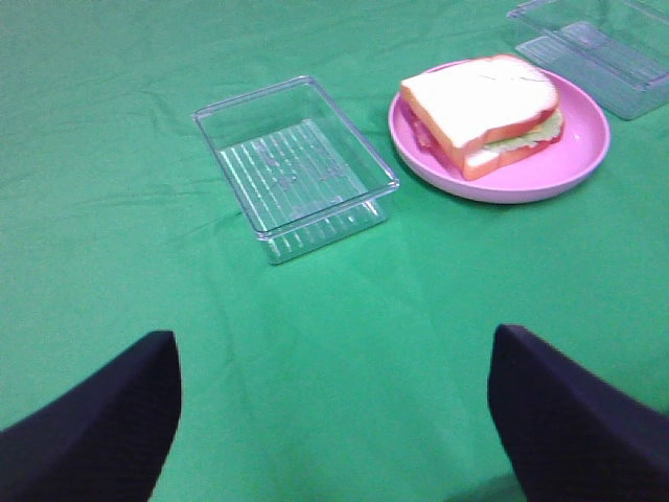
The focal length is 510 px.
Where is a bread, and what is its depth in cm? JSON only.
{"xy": [475, 104], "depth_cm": 50.2}
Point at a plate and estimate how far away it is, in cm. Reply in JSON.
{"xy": [545, 175], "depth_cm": 49.8}
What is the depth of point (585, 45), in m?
0.65
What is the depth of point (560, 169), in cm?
49.9
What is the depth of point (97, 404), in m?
0.08
